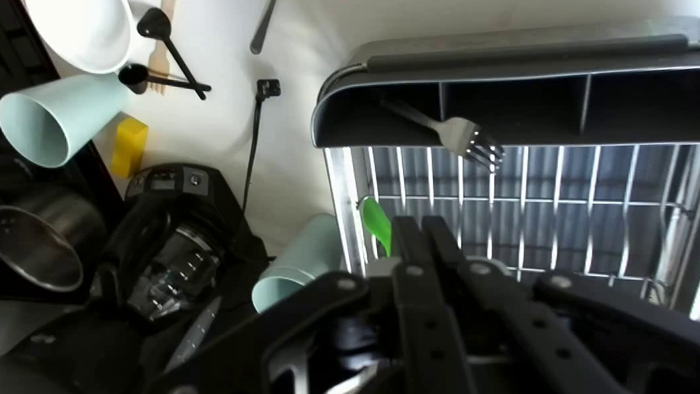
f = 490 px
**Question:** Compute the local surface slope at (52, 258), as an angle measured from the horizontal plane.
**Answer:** 44°

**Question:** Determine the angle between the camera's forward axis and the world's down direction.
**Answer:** 37°

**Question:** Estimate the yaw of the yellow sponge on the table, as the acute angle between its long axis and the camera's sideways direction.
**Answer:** 65°

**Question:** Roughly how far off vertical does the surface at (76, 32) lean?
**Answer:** 63°

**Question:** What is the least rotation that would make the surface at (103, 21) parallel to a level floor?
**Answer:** 5°

